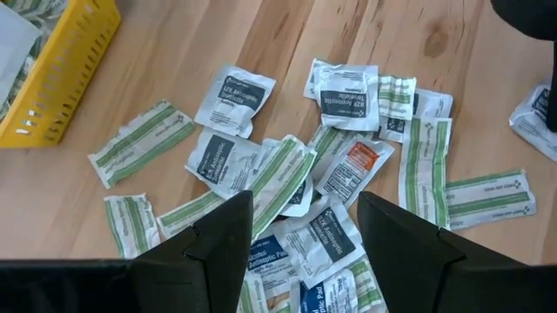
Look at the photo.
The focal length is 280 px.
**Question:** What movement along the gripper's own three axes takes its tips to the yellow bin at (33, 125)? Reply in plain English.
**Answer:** 184 mm to the left, 10 mm up and 95 mm forward in the gripper frame.

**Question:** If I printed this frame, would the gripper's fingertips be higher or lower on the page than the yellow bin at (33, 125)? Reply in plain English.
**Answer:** The gripper's fingertips are lower in the frame.

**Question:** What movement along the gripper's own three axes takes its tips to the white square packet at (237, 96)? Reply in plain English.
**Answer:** 46 mm to the left, 24 mm up and 136 mm forward in the gripper frame.

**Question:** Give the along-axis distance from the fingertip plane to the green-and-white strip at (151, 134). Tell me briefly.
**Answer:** It's 122 mm.

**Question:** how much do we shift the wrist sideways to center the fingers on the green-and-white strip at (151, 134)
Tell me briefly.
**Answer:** That's 114 mm to the left.

